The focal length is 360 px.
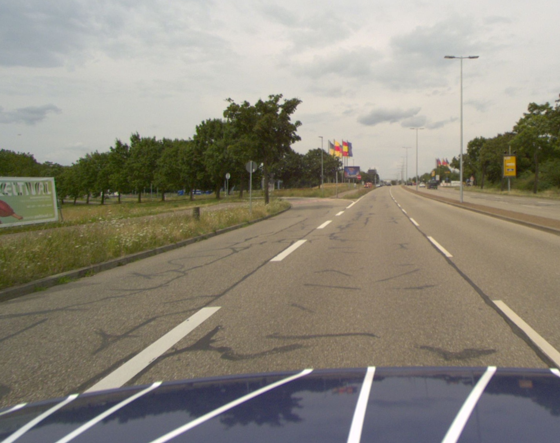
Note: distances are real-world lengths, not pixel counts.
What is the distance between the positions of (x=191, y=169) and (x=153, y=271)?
4934 cm

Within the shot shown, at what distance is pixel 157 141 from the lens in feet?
248

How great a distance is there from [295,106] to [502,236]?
732 inches

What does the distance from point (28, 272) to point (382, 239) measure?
7.73 m

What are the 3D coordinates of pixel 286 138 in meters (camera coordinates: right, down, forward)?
(0.74, -6.28, 27.40)

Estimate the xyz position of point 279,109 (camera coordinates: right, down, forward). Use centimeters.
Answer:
(14, -778, 2494)

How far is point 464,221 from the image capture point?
13176 millimetres

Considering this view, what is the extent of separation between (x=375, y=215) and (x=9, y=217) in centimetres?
1394

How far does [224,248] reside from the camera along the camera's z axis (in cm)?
1103

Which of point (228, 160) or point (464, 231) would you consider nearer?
point (464, 231)

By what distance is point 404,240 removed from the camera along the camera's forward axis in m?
9.60

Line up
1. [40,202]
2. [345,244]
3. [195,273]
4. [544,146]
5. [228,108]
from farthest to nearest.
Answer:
[544,146]
[228,108]
[40,202]
[345,244]
[195,273]

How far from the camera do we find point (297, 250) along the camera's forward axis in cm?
992

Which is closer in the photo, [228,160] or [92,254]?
[92,254]

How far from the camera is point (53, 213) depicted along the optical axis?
664 inches

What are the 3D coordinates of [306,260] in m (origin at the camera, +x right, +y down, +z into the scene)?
(0.69, 0.89, 8.48)

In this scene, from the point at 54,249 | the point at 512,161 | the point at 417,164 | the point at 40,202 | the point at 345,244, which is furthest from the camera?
the point at 417,164

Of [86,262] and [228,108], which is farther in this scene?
[228,108]

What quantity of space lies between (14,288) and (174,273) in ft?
7.71

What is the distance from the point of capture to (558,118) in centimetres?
2539

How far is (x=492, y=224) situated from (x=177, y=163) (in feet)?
191

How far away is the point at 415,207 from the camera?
2186 centimetres

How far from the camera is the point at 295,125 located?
26.6 metres
